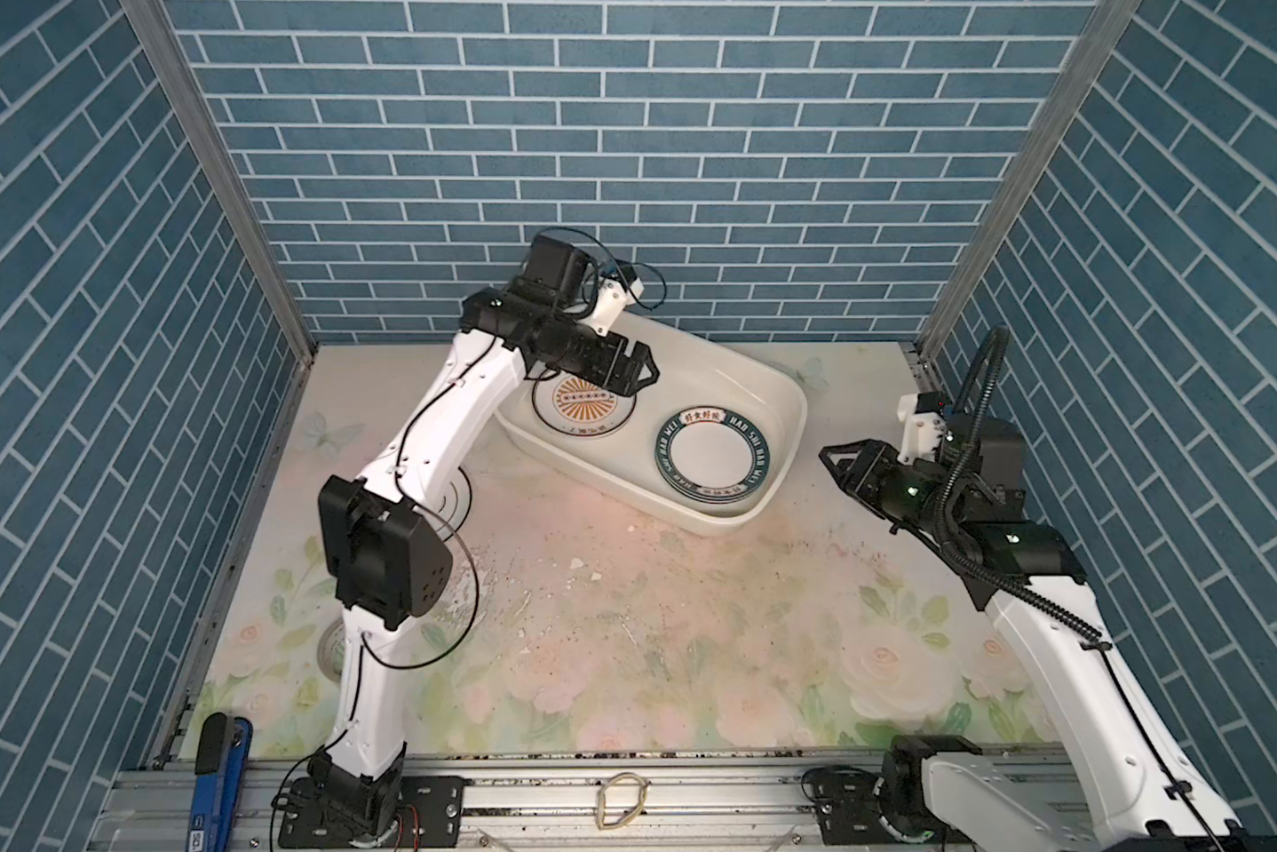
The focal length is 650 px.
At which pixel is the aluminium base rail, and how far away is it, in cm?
(138, 811), 76.3 cm
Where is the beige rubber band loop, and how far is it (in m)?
(601, 789), 0.780 m
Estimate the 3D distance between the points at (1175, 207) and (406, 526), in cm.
90.2
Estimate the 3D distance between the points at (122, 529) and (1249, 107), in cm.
131.5
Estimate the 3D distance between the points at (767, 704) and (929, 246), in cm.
78.8
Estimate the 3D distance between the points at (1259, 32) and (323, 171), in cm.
112.8
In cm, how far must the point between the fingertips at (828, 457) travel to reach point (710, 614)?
28.4
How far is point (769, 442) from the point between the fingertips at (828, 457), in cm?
28.9
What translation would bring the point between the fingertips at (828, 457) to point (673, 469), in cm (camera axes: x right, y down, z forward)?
-15.9, 3.9, 23.9
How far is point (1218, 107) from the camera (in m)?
0.69
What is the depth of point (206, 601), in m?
0.96
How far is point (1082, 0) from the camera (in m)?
0.82
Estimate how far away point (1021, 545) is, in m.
0.54
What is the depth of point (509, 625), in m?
0.90
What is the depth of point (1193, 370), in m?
0.72
